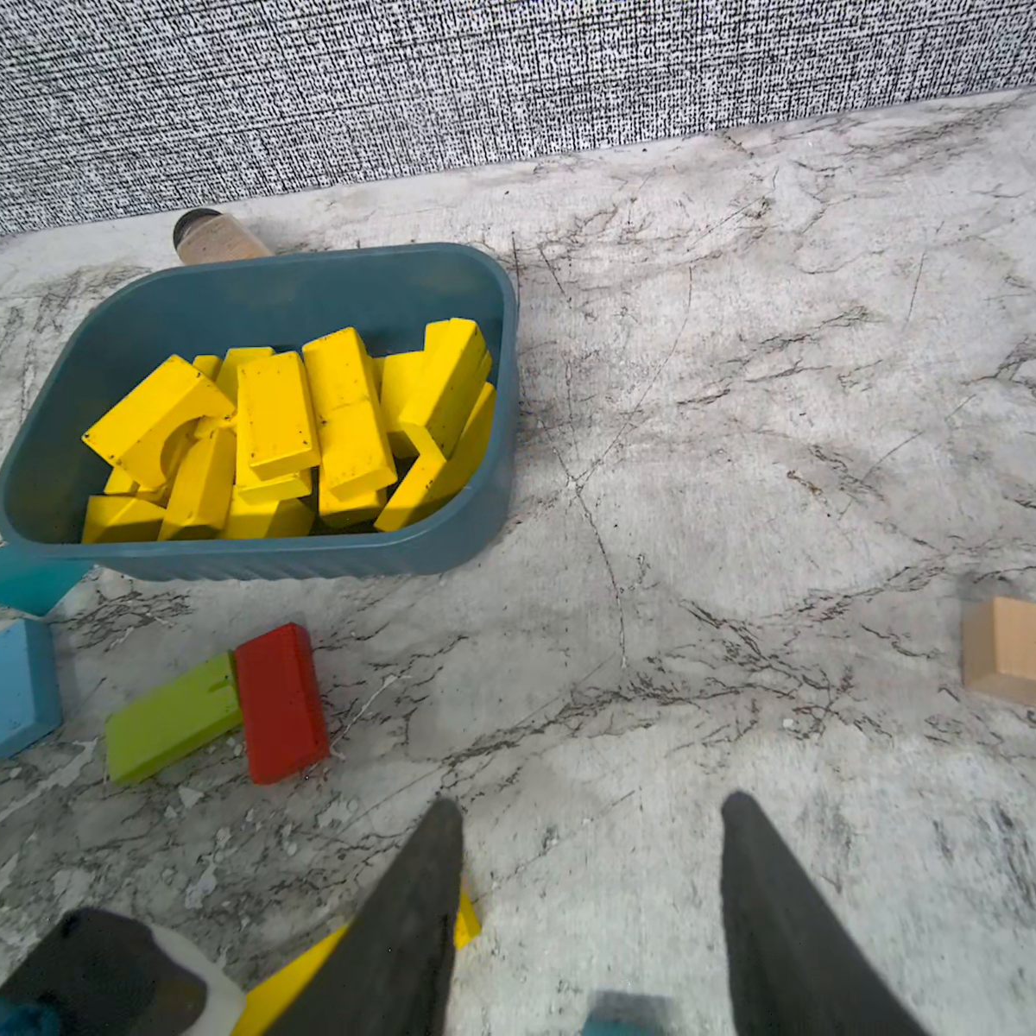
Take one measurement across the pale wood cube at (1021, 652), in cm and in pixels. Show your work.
True size ≈ 4.1 cm
Edge pixels: (1021, 600), (1023, 705)
Size in the image = √((1023 - 1021)² + (705 - 600)²) = 105 px
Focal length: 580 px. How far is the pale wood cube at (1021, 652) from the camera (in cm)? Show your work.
Depth = focal length · true size / size in the image = 580 · 4.1 / 105 = 22.6 cm
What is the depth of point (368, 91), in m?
0.405
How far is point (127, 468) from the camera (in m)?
0.286
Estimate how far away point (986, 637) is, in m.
0.233
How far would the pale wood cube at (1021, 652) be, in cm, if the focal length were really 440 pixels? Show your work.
Depth = focal length · true size / size in the image = 440 · 4.1 / 105 = 17.2 cm
